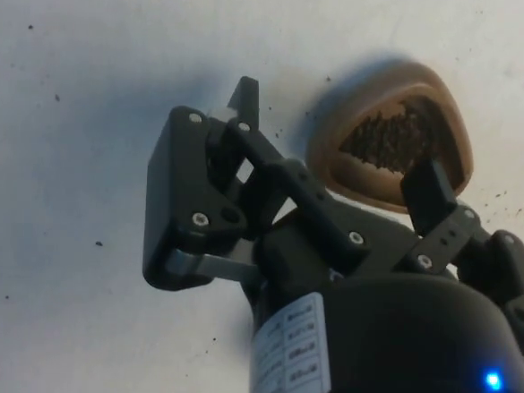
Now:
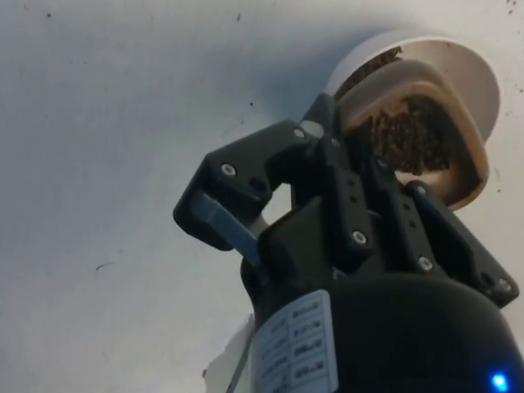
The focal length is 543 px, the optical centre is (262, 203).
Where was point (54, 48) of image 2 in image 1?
[14, 318]
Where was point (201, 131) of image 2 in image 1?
[165, 360]
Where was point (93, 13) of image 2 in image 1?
[51, 292]
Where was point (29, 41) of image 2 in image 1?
out of view
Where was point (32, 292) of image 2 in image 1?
out of view
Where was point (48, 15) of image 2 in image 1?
[6, 297]
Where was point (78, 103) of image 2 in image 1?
[41, 352]
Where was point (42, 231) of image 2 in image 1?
out of view
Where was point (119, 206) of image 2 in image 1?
out of view
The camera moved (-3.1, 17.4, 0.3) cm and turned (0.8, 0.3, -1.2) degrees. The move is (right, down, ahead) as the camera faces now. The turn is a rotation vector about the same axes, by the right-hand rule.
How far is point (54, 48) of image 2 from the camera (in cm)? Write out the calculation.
Same point in image 1: (14, 318)
Lens distortion: small
With the camera's turn undone = (14, 318) rotated by (-0.8, -0.3, 1.2) degrees = (7, 321)
Shift in y = 321 - 48 = 273 px
Pixels from centre = 321 - 203 = 118 px
Depth = (focal length · move down - pixels from centre · move ahead) / shift = (543 · 17.4 - 118 · 0.3) / 273 = (9448.2 - 35.4) / 273 = 9412.8 / 273 = 34.5 cm
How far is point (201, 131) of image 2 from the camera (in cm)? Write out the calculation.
Same point in image 1: (165, 360)
Lens distortion: small
With the camera's turn undone = (165, 360) rotated by (-0.8, -0.3, 1.2) degrees = (158, 366)
Shift in y = 366 - 131 = 235 px
Pixels from centre = 366 - 203 = 163 px
Depth = (focal length · move down - pixels from centre · move ahead) / shift = (543 · 17.4 - 163 · 0.3) / 235 = (9448.2 - 48.9) / 235 = 9399.3 / 235 = 40.0 cm
